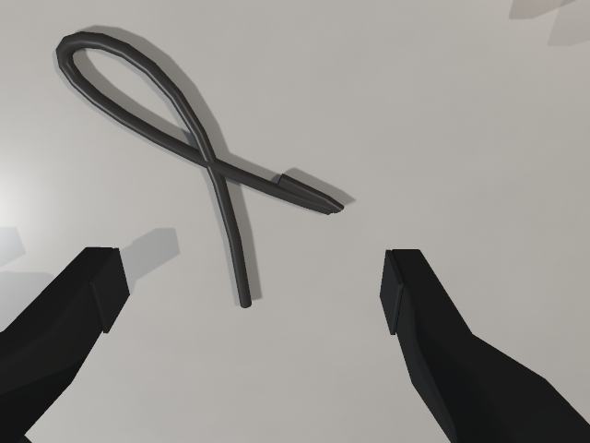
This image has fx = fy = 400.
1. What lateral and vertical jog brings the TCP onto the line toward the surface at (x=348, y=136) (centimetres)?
right by 4, up by 0
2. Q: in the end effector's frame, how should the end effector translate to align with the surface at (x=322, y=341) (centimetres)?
right by 3, down by 13
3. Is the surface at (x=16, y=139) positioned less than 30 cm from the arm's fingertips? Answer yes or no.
Yes
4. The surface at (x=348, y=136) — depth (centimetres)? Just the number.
20
